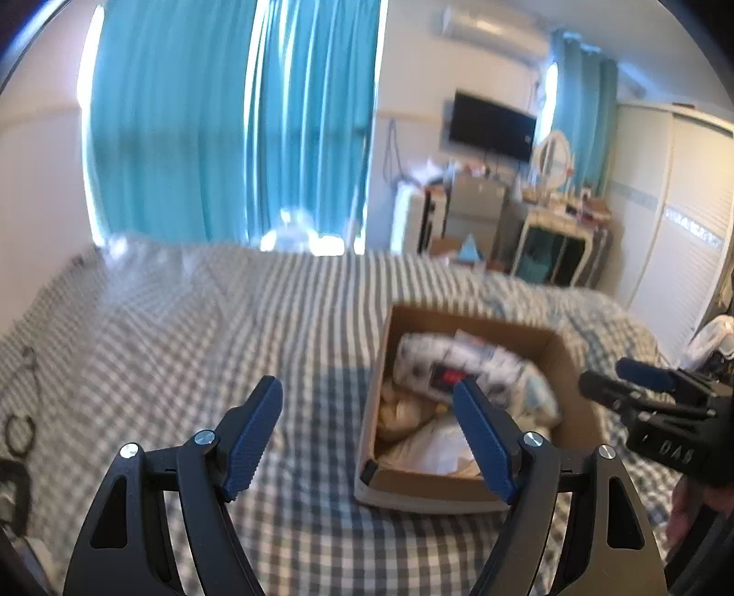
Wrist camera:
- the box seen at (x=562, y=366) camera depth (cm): 26.7
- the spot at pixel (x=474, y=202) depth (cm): 164.9
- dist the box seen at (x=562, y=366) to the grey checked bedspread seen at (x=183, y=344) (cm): 45.5
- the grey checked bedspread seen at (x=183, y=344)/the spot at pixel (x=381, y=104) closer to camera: grey checked bedspread seen at (x=183, y=344)
